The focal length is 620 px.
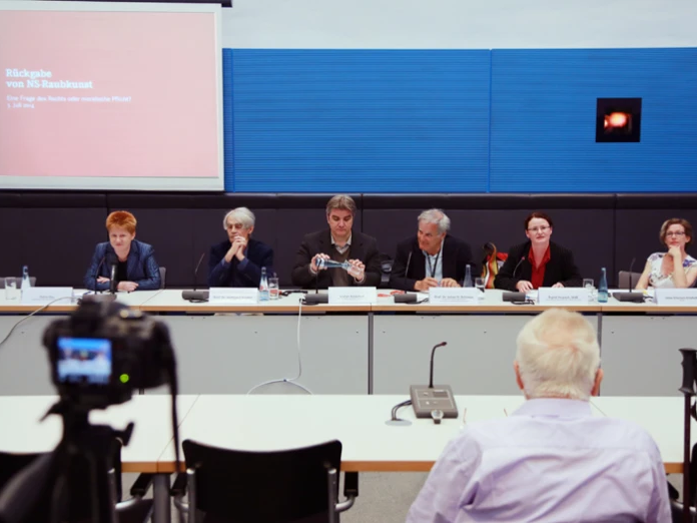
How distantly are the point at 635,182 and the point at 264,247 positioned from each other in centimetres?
363

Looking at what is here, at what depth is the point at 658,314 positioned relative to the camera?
3.48 metres

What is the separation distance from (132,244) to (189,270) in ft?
5.00

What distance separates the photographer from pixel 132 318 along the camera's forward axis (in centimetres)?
58

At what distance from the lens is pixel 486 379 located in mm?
3453

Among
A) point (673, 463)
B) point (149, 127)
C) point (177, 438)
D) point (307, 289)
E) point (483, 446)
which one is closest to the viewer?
point (177, 438)

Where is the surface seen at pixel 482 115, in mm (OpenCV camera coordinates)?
(1229, -1340, 5687)

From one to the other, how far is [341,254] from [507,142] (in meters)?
2.37

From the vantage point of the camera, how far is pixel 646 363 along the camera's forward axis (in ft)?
11.4

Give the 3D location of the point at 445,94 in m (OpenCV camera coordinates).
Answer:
(0.89, -1.53, 5.67)

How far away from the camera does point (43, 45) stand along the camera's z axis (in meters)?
5.38

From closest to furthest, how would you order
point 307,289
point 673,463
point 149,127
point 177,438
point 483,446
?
point 177,438, point 483,446, point 673,463, point 307,289, point 149,127

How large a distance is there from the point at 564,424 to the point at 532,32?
5508 millimetres

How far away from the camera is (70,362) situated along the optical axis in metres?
0.57

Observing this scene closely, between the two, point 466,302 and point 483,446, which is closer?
point 483,446

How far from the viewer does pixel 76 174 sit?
18.2 ft

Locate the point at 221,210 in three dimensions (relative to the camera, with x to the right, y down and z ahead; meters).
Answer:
(-1.17, -0.47, 5.69)

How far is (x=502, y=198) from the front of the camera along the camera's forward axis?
5.69 meters

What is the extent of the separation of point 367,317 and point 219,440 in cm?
174

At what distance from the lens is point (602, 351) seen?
3.44m

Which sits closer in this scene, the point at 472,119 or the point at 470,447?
the point at 470,447

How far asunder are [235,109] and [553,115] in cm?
292

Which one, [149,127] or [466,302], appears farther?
[149,127]
